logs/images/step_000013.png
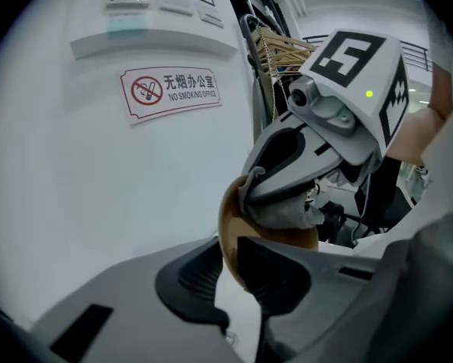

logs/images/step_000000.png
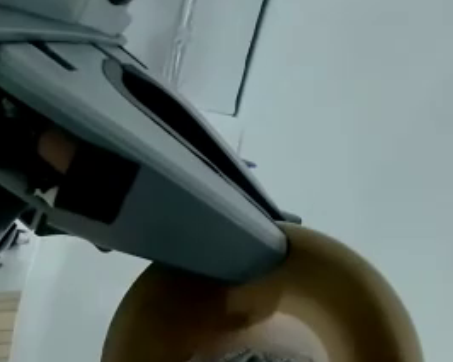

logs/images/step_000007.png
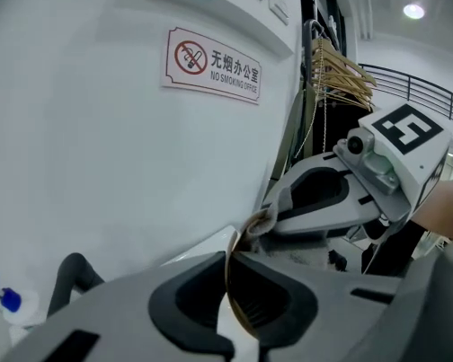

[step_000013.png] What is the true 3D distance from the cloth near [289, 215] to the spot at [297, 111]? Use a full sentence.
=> As the crow flies, the cloth near [289, 215] to the spot at [297, 111] is 10.5 centimetres.
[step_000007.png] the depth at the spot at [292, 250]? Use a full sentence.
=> From where the picture was taken, the spot at [292, 250] is about 10.7 centimetres away.
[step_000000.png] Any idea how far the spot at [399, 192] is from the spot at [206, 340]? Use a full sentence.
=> The distance separating the spot at [399, 192] and the spot at [206, 340] is roughly 27.6 centimetres.
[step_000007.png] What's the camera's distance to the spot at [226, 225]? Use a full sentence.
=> The depth of the spot at [226, 225] is 43.1 centimetres.
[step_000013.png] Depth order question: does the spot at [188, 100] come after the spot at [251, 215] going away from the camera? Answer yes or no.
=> yes
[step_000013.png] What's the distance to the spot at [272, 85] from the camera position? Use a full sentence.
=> In camera coordinates, the spot at [272, 85] has a depth of 32.0 centimetres.
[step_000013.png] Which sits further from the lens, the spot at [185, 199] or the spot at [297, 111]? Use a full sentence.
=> Between the spot at [297, 111] and the spot at [185, 199], the more distant from the lens is the spot at [185, 199].
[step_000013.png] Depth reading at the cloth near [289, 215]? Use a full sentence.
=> The estimated depth of the cloth near [289, 215] from the camera is 10.2 centimetres.
